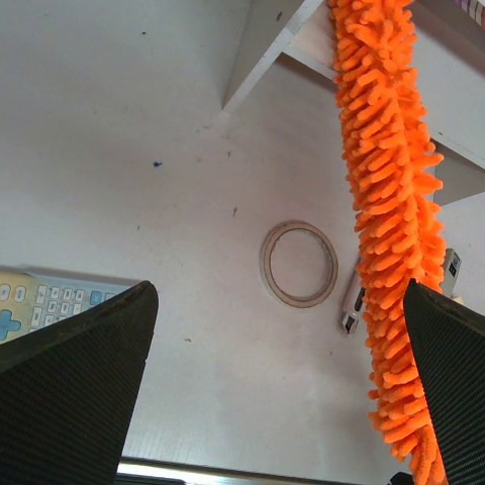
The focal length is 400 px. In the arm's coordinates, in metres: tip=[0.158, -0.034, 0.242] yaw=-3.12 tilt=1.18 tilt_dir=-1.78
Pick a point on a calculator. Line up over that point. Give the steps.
Calculator: pixel (6, 305)
Where the gripper would land: (152, 319)
Offset right in the picture ≈ -0.107 m
Offset up in the picture ≈ 0.006 m
Picture right, in the arm's axes = (cos(yaw), sin(yaw)) = (cos(-3.12), sin(-3.12)) = (-1.000, -0.022)
Picture up, in the arm's axes = (-sin(yaw), cos(yaw)) = (0.022, -1.000)
Move = offset right × picture right + offset up × picture up = -0.107 × (-1.000, -0.022) + 0.006 × (0.022, -1.000) = (0.107, -0.004) m
Target = tip + move = (0.158, -0.034) + (0.107, -0.004) = (0.265, -0.038) m
Distance to move = √(0.107² + (-0.004)²) = 0.107 m
Lined up before moving (within 0.02 m)? 0.107 ≥ 0.02, so no
